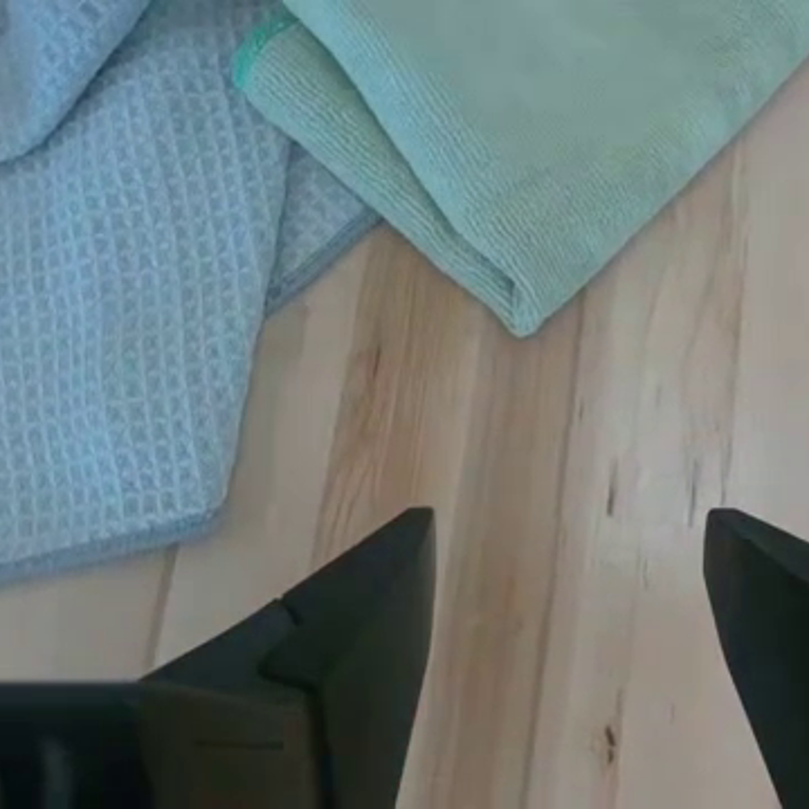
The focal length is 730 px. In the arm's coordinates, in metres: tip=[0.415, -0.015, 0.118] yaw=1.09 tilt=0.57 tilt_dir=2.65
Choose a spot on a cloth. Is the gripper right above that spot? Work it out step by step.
Cloth: pixel (522, 120)
Spot straight below the gripper: (533, 549)
Gap right in the image ~ -0.003 m
Gap up in the image ~ 0.140 m
Image right, in the arm's axes = (cos(yaw), sin(yaw)) = (cos(1.09), sin(1.09)) = (0.462, 0.887)
Image up, in the arm's axes = (-sin(yaw), cos(yaw)) = (-0.887, 0.462)
Move = gap right * image right + gap up * image up = -0.003 * (0.462, 0.887) + 0.140 * (-0.887, 0.462) = (-0.126, 0.062) m
Target = tip + move = (0.415, -0.015) + (-0.126, 0.062) = (0.289, 0.047) m
Distance to move = sqrt((-0.126)**2 + 0.062**2) = 0.140 m
Lined up (within 0.02 m)? 0.140 >= 0.02, so no
